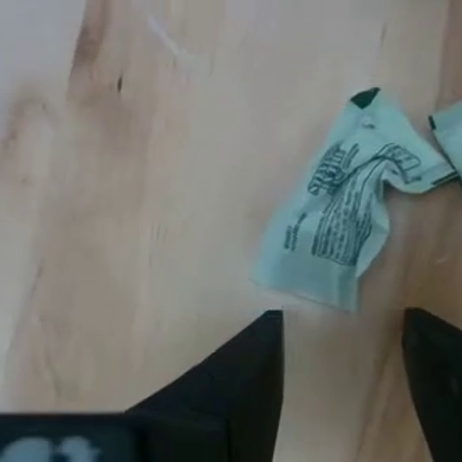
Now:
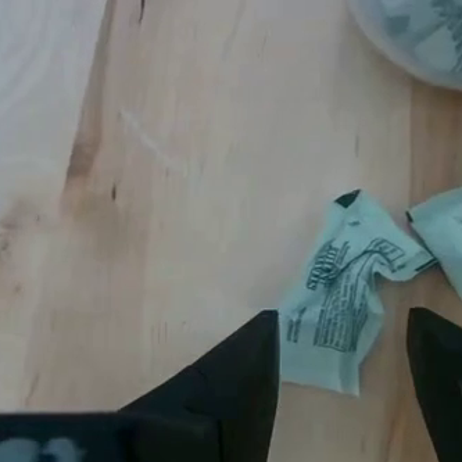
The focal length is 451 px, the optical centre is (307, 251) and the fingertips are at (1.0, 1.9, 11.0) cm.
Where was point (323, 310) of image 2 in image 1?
[324, 217]
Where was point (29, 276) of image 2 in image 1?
[35, 170]
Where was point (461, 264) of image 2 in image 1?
out of view
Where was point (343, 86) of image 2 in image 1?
out of view
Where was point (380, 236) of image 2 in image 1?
[395, 141]
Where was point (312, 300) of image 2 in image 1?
[313, 206]
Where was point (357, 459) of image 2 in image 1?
[349, 384]
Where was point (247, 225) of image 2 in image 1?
[254, 124]
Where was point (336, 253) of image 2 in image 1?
[343, 156]
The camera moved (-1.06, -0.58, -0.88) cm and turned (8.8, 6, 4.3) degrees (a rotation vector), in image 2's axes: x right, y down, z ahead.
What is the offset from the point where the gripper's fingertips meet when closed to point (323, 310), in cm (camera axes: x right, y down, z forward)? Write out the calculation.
Same point in image 1: (324, 217)
Lens distortion: small
Without the rotation = (324, 217) rotated by (-8.8, -6, -4.3) degrees = (277, 287)
Parallax in x = 277 - 323 = -46 px
Pixels from centre = 277 - 307 = -30 px
Depth = (focal length · move right - pixels from centre · move ahead) / parallax = (451 · (-1.06) - (-30) · (-0.88)) / (-46) = (-478.06 - 26.4) / (-46) = -504.46 / (-46) = 11.0 cm
Right of the camera = (x - centre x) · depth / focal length = (323 - 307) · 11.0 / 451 = 0.4 cm
Down from the camera = (y - centre y) · depth / focal length = (310 - 251) · 11.0 / 451 = 1.4 cm
Offset = (right, down, depth) - fingertips = (0.4, 1.4, 11.0) - (1.0, 1.9, 11.0) = (-0.6, -0.5, 0.0) cm
Between the fingers? yes
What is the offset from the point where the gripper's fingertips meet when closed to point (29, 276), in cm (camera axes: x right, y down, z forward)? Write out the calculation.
Same point in image 1: (35, 170)
Lens distortion: small
Without the rotation = (35, 170) rotated by (-8.8, -6, -4.3) degrees = (-33, 260)
Parallax in x = -33 - 29 = -62 px
Pixels from centre = -33 - 307 = -340 px
Depth = (focal length · move right - pixels from centre · move ahead) / parallax = (451 · (-1.06) - (-340) · (-0.88)) / (-62) = (-478.06 - 299.2) / (-62) = -777.26 / (-62) = 12.5 cm
Right of the camera = (x - centre x) · depth / focal length = (29 - 307) · 12.5 / 451 = -7.7 cm
Down from the camera = (y - centre y) · depth / focal length = (276 - 251) · 12.5 / 451 = 0.7 cm
Offset = (right, down, depth) - fingertips = (-7.7, 0.7, 12.5) - (1.0, 1.9, 11.0) = (-8.7, -1.2, 1.5) cm
Between the fingers? no
